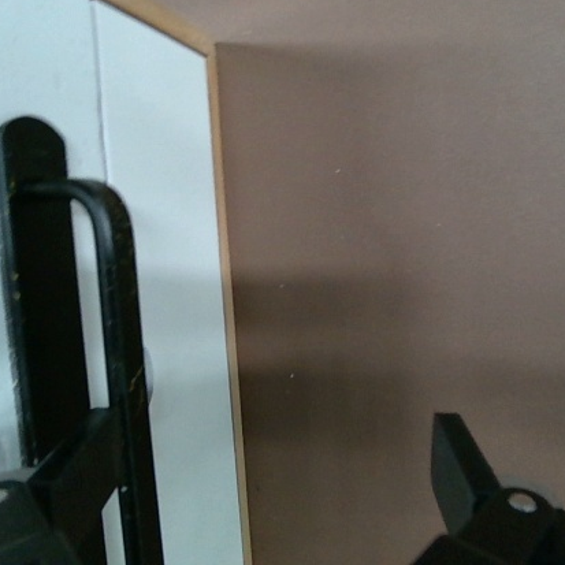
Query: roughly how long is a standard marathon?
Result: A marathon is about 42.2 km long.
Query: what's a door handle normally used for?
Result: pulling a door open or shut
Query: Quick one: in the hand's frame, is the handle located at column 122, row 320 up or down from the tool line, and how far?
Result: Shift 3.7 cm up to line up.
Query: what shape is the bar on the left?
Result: It's a long straight bar that curves over at the top to meet a flat plate with a rounded end.
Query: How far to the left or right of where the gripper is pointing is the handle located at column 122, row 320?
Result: Roughly 4.9 cm to the left.
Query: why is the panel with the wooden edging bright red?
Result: it's not red, it's white
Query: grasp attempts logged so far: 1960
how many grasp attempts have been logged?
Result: 1960 grasp attempts have been logged so far.
